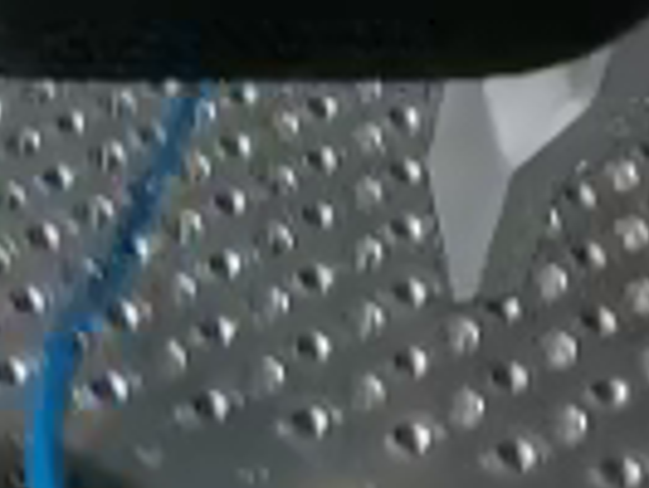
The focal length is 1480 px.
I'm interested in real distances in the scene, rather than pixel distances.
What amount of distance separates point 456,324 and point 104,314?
7.5cm

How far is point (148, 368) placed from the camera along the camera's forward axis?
300mm

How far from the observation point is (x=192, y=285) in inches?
12.56

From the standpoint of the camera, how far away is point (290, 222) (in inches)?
13.32

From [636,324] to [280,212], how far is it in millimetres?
79

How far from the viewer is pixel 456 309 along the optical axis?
0.33 m

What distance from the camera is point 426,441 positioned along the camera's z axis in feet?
0.99

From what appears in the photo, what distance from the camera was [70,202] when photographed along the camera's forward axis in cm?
33.0

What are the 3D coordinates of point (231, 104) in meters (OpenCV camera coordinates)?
(-0.022, -0.034, 0.365)

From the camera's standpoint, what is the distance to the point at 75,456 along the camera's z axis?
27.8 cm

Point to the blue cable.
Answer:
(51, 417)

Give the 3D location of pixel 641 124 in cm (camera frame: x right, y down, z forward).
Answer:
(7.8, -3.0, 38.8)

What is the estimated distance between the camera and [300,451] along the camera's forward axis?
0.29 metres

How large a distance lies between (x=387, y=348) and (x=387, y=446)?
26 mm

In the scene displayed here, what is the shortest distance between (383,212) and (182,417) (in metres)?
0.08
